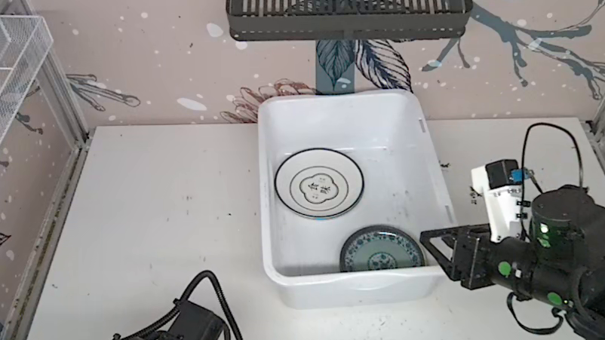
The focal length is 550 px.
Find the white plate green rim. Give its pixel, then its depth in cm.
(312, 182), 111.1 cm
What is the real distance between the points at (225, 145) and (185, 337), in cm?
60.8
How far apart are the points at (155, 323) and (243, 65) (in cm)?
61.9
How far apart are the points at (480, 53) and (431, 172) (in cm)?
33.8
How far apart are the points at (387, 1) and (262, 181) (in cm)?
44.0
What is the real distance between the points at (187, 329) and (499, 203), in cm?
41.2
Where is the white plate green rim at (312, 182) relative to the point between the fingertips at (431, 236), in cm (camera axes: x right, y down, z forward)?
-15.4, -6.5, 39.9
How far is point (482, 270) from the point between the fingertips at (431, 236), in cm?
10.3
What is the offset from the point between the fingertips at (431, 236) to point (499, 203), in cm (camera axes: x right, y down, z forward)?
6.1, -4.7, -8.1
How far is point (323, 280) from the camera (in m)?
0.826
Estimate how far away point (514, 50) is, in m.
1.140
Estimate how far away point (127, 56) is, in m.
1.128
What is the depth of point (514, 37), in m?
1.105
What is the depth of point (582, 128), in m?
1.242
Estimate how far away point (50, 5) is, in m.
1.042
